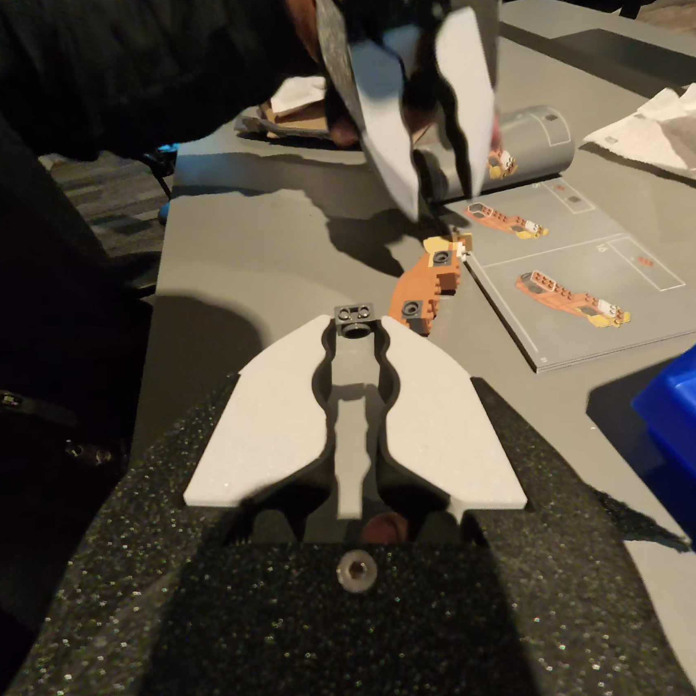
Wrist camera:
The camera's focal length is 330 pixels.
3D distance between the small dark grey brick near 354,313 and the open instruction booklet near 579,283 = 189 mm.
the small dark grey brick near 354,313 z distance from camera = 132 mm.
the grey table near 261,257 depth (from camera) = 299 mm.
